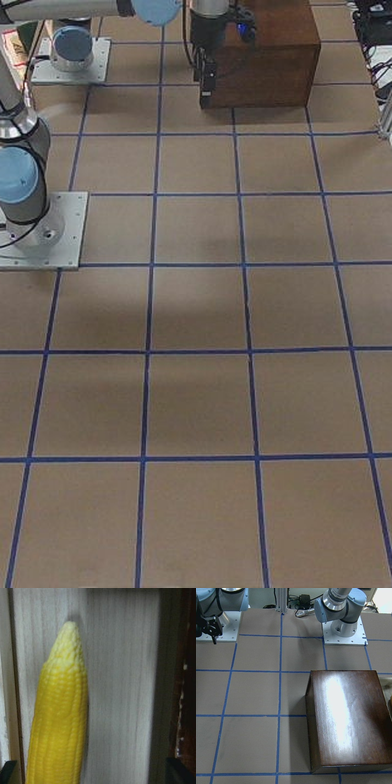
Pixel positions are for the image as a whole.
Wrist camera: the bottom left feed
<question>From the fingertips, how far forward (along the gripper axis) is the corn at (60, 725) in cm? Format: JSON</question>
<answer>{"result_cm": 3.4}</answer>
<question>Relative to my gripper, is the corn at (60, 725) on the left or the right? Format: JSON</question>
<answer>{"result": "left"}</answer>
<question>Vertical misalignment, gripper frame, to the corn at (60, 725): how much and which way in cm? Format: JSON Count down as positive.</question>
<answer>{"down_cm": -1.7}</answer>
